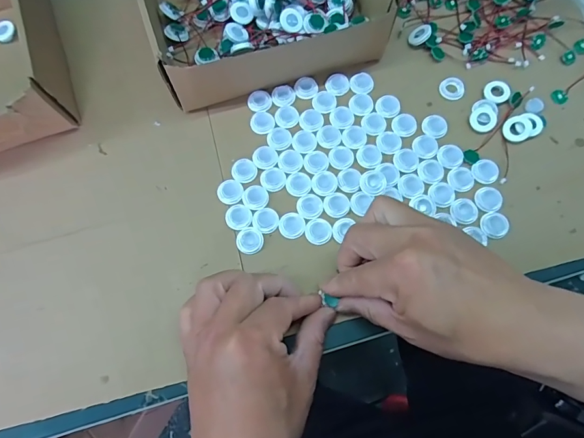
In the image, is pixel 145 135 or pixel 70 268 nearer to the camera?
pixel 70 268

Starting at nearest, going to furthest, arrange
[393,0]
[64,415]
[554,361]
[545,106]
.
[554,361] → [64,415] → [393,0] → [545,106]

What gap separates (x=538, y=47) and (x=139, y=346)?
17.99 inches

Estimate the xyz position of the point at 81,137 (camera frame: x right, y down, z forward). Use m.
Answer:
(-0.199, -0.077, 0.368)

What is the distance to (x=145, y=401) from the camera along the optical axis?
0.986 feet

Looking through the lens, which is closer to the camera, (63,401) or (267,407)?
(267,407)

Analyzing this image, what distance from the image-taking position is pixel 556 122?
362 mm

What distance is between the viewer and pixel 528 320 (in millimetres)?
227

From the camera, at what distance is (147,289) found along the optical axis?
328 millimetres

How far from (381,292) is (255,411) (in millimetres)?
107

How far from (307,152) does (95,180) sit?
0.195 meters

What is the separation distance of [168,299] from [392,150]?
0.773 feet

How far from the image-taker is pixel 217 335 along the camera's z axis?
0.830 feet

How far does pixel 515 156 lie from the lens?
1.149 feet

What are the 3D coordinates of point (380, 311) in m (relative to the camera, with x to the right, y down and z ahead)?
(0.062, 0.065, 0.275)

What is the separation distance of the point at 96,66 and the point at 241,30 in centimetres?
15.1

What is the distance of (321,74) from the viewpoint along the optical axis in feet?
1.281

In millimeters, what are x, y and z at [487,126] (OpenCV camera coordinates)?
(179, -85, 358)

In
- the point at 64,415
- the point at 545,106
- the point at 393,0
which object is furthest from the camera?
the point at 545,106

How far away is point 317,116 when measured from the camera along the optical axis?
0.368 meters

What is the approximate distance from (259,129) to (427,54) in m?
0.182

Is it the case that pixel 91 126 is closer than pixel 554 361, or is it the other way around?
pixel 554 361

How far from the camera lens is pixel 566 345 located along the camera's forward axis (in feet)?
0.731
